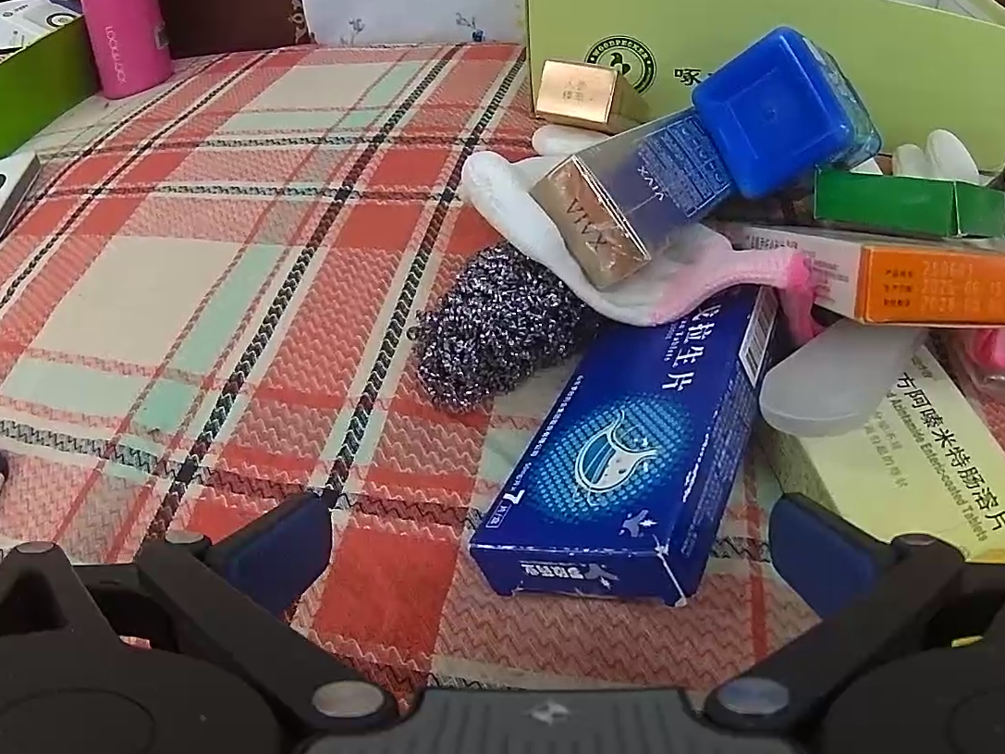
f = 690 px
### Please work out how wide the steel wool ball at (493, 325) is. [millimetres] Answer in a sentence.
The real-world width of the steel wool ball at (493, 325) is close to 37 millimetres.

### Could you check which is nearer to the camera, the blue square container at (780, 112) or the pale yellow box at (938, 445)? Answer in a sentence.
For the blue square container at (780, 112) versus the pale yellow box at (938, 445), closer to the camera is the pale yellow box.

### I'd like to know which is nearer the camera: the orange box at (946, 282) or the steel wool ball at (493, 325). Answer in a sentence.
Between the orange box at (946, 282) and the steel wool ball at (493, 325), the lens is nearest to the orange box.

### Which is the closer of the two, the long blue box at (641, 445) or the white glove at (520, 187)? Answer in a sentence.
Looking at the long blue box at (641, 445) and the white glove at (520, 187), the camera sits closer to the long blue box.

